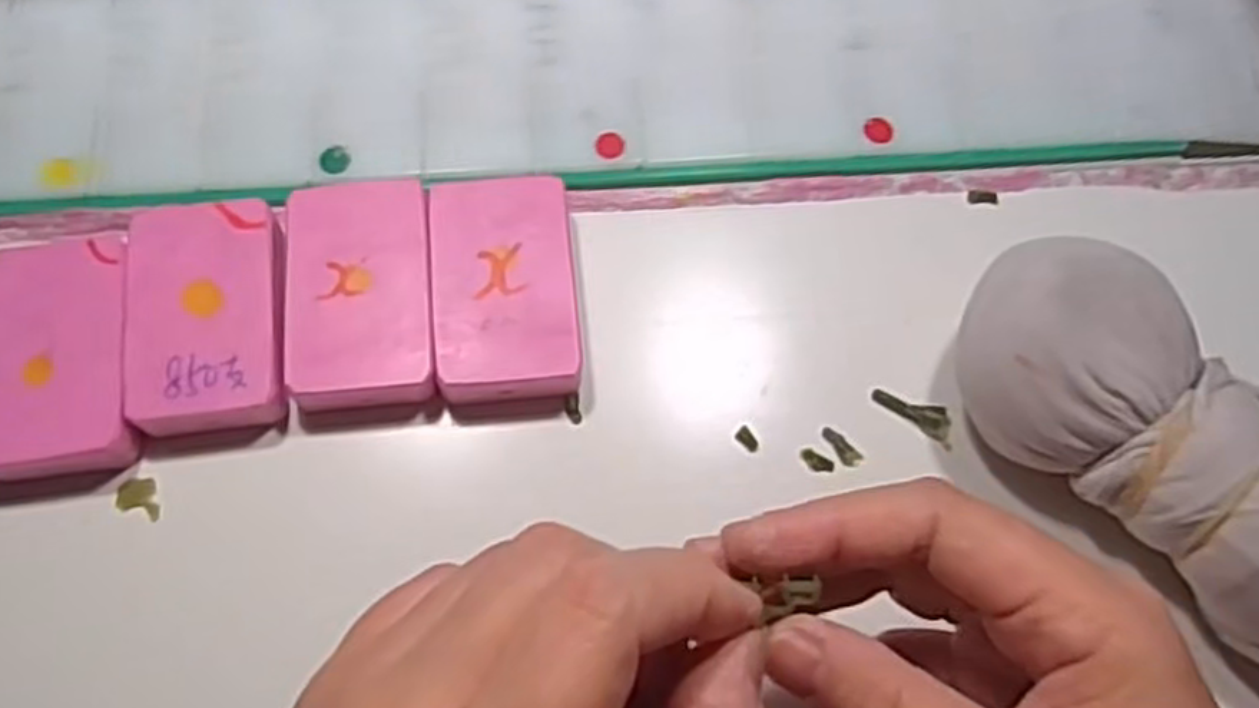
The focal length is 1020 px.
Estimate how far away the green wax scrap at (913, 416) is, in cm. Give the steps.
Endpoints: (871, 392), (951, 446)
Physical size ≈ 3.0 cm
Size in the image = √((951 - 871)² + (446 - 392)²) = 97 px
Distance = focal length · physical size / size in the image = 1020 · 3.0 / 97 = 31.5 cm
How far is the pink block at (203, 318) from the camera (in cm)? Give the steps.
Endpoints: (203, 204), (203, 436)
Physical size ≈ 7.4 cm
Size in the image = 436 - 204 = 232 px
Distance = focal length · physical size / size in the image = 1020 · 7.4 / 232 = 32.5 cm
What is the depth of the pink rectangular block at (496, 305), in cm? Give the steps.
Endpoints: (501, 177), (514, 403)
Physical size ≈ 7.3 cm
Size in the image = √((514 - 501)² + (403 - 177)²) = 226 px
Distance = focal length · physical size / size in the image = 1020 · 7.3 / 226 = 32.9 cm
